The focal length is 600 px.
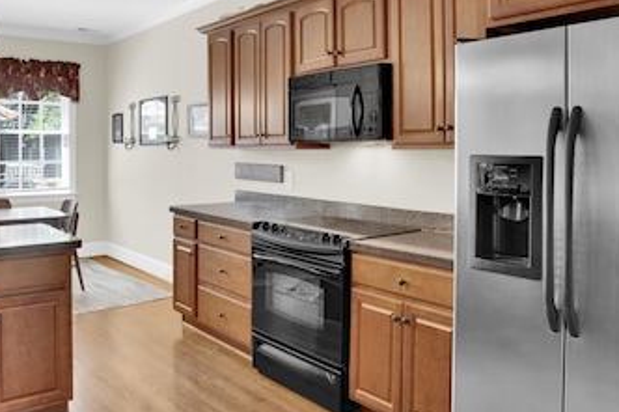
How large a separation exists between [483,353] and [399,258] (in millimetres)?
652

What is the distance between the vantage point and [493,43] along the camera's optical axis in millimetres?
2224

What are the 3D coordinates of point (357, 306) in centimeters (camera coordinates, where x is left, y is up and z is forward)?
(-22, -49, 311)

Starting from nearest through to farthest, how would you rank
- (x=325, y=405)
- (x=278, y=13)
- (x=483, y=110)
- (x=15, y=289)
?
(x=483, y=110), (x=15, y=289), (x=325, y=405), (x=278, y=13)

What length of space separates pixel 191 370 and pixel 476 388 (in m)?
1.96

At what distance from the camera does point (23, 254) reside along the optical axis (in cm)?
265

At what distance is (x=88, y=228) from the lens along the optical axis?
7211mm

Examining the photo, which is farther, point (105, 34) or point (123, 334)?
point (105, 34)

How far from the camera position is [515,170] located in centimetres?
220

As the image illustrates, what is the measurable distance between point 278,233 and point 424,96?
1104mm

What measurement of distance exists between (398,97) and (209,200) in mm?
2626

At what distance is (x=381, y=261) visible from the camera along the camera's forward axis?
2.97 metres

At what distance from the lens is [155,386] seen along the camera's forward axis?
11.4ft

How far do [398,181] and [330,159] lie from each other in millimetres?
613

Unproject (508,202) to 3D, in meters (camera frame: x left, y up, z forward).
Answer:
(-0.68, 0.02, 2.26)

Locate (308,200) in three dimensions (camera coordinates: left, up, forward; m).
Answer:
(0.02, 0.05, 4.32)

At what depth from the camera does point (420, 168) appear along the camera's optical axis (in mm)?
3574

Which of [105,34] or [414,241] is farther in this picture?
[105,34]

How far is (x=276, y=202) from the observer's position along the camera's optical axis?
15.2 ft

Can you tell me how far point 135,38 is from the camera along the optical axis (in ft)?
21.4

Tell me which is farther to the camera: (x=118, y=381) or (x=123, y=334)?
(x=123, y=334)

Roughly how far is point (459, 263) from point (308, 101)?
1722 millimetres

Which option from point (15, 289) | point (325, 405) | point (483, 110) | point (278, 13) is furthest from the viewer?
point (278, 13)
